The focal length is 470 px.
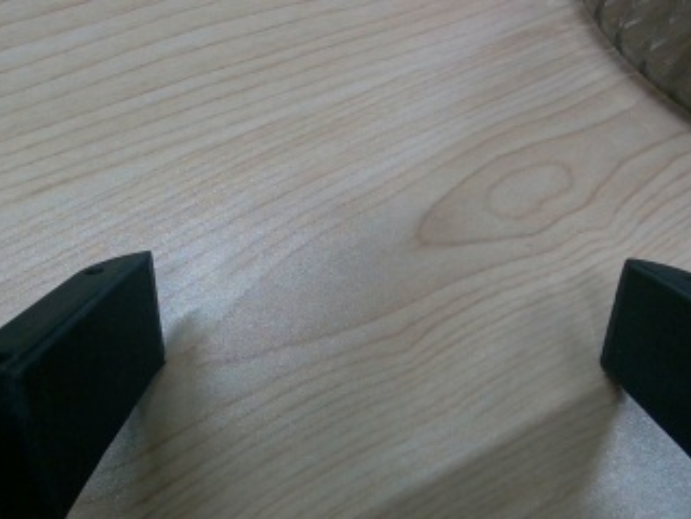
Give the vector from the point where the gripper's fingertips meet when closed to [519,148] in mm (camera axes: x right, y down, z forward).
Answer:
(37, -36, 8)

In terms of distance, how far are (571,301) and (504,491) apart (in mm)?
43

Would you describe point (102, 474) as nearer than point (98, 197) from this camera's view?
Yes

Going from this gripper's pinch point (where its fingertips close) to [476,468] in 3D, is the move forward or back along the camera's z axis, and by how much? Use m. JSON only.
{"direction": "back", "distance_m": 0.026}

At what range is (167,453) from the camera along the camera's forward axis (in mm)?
88

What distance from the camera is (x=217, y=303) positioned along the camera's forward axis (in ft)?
0.332

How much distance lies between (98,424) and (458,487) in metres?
0.063

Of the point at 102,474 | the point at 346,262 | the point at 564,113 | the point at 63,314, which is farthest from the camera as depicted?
the point at 564,113

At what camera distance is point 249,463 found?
0.287 ft

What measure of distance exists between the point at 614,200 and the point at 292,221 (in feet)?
0.258

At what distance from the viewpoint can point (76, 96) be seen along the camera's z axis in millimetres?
125

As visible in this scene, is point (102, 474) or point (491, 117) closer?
point (102, 474)

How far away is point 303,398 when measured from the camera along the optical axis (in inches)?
3.66

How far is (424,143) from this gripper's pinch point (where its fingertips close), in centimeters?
4.0

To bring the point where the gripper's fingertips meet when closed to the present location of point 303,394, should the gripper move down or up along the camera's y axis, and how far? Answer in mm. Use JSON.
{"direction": "down", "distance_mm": 19}

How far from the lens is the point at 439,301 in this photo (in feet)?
0.336

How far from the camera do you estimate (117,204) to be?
11.1 centimetres

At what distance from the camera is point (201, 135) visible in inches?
4.76

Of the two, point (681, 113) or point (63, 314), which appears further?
point (681, 113)

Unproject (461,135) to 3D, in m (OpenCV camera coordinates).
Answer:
(0.030, -0.032, 0.123)

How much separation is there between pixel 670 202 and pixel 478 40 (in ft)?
0.226

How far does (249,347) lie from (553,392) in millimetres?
63

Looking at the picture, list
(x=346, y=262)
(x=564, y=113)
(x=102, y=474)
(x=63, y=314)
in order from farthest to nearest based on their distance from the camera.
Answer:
1. (x=564, y=113)
2. (x=346, y=262)
3. (x=102, y=474)
4. (x=63, y=314)

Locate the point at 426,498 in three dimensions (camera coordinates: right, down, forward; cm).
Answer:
(1.5, 4.4, 8.6)

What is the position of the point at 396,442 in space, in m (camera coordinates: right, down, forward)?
(0.010, 0.035, 0.090)

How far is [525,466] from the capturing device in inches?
3.49
